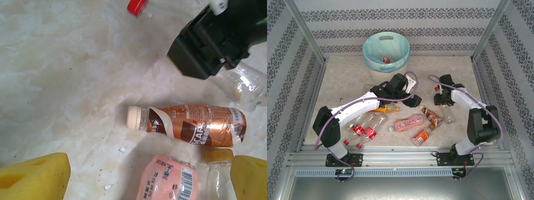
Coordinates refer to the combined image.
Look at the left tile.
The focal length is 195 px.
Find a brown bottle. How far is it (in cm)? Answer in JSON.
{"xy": [192, 125], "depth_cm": 25.7}
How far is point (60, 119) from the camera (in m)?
0.264
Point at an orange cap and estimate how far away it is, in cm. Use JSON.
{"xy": [219, 155], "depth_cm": 27.5}
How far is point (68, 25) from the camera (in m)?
0.313
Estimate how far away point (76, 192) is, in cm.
24.1
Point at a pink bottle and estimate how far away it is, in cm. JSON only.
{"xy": [164, 186], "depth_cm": 21.4}
